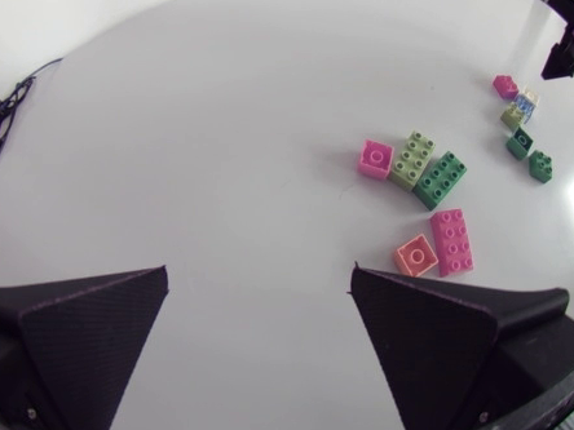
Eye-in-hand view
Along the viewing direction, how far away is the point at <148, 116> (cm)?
36.0

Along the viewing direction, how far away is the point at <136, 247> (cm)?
29.5

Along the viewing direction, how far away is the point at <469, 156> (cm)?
30.0

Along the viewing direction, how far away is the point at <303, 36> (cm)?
39.0

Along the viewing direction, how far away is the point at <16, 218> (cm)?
32.6

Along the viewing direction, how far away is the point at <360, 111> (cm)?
33.1

